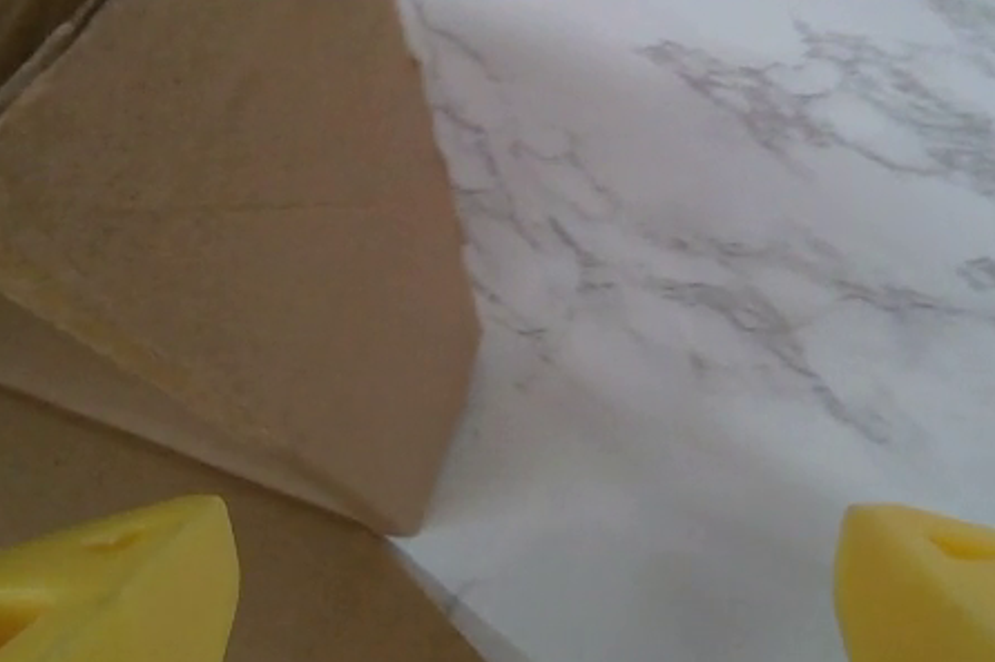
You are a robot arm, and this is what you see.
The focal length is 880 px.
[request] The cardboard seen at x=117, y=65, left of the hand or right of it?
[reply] Left, judging by the image.
